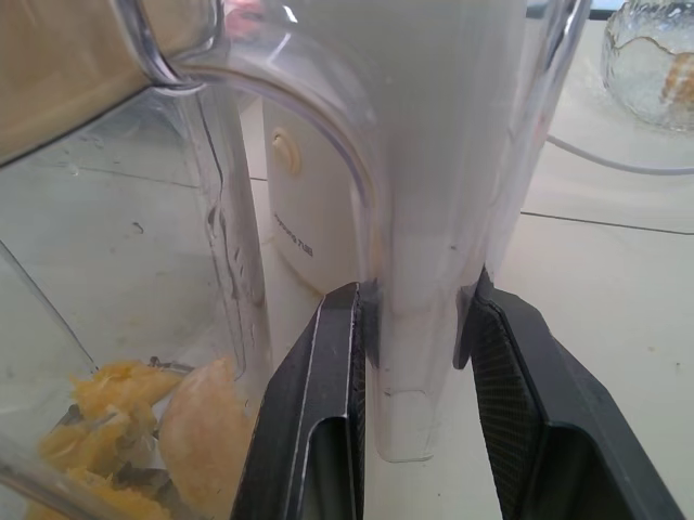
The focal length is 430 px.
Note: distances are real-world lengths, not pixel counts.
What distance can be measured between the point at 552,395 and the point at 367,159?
4.6 cm

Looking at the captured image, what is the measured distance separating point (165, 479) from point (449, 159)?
0.413ft

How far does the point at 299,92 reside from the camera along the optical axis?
0.070m

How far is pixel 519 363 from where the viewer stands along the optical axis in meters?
0.066

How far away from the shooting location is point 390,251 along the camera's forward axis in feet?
0.253

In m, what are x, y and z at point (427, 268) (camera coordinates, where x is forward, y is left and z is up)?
(0.077, -0.015, -0.002)

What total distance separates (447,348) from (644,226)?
9.97 inches

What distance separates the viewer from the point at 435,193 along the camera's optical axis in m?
0.071

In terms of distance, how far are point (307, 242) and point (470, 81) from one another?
0.100m

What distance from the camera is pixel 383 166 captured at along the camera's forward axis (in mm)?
70

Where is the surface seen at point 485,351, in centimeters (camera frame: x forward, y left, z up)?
(7.8, -2.6, -1.7)

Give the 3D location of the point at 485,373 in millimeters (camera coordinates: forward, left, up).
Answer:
(79, -26, -21)

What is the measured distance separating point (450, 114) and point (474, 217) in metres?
0.019

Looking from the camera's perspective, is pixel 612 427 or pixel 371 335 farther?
pixel 371 335

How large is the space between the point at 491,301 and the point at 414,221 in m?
0.021

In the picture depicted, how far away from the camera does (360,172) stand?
7.6 cm

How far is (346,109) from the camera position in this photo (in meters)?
0.069

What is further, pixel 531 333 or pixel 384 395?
pixel 384 395

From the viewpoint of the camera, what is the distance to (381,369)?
0.096 metres

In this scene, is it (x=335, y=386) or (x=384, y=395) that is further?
(x=384, y=395)

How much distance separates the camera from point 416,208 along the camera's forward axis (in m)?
0.072
